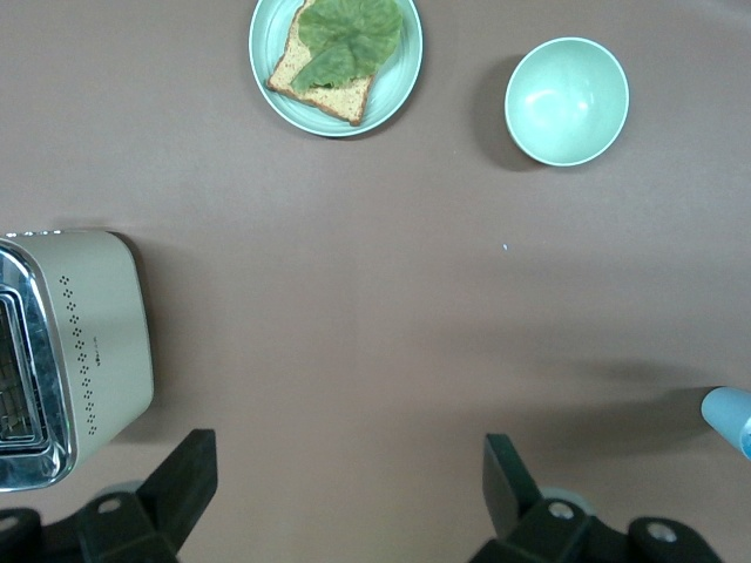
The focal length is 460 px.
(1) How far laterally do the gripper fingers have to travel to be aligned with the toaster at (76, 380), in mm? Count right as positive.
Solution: -293
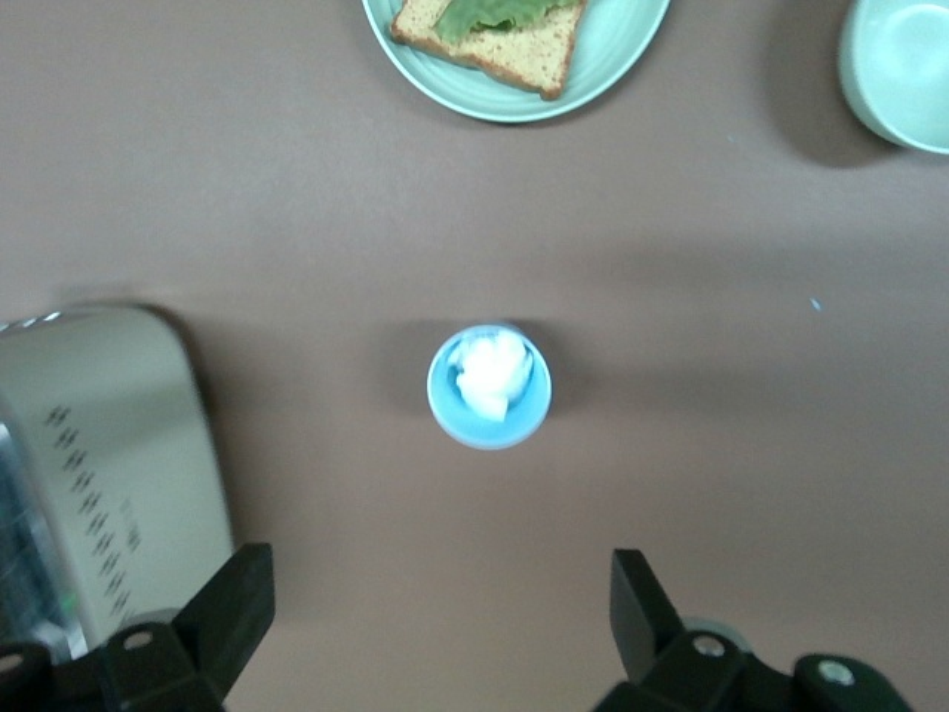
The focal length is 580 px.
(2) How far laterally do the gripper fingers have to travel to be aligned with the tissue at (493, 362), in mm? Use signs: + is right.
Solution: 19
